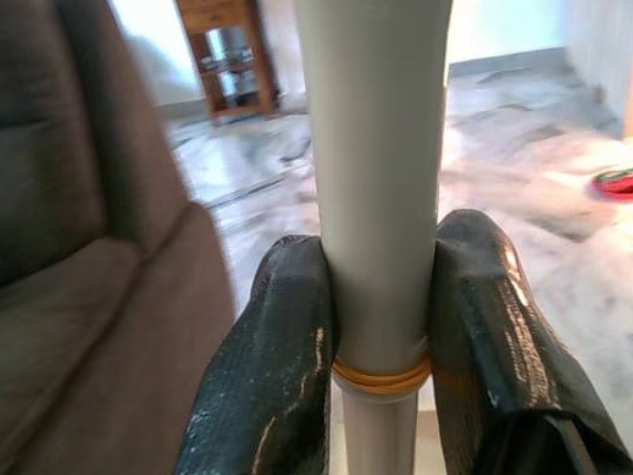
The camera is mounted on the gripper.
Operator: Using depth, how far is the dustpan handle located at column 373, row 154 from point column 105, row 68 in cm? Just the number.
Robot: 81.2
Operator: Does point column 68, row 232 appear closer to the camera than the dustpan handle located at column 373, row 154 in this picture?
Robot: no
Operator: What's the depth of point column 105, row 68 in this frame in cm? Just the number.
Robot: 77.1
Operator: Distance, point column 373, row 206 to point column 422, row 155 in cm? Just the number.
Robot: 1.1
Operator: Depth to point column 364, row 305, please. (in cm) Just the number.
Robot: 8.7
Operator: Point column 373, row 206 is how far from the camera in cm? Just the number.
Robot: 7.6
Operator: Can you measure point column 54, row 0 to point column 364, row 305 in cm? Just the number.
Robot: 85.9
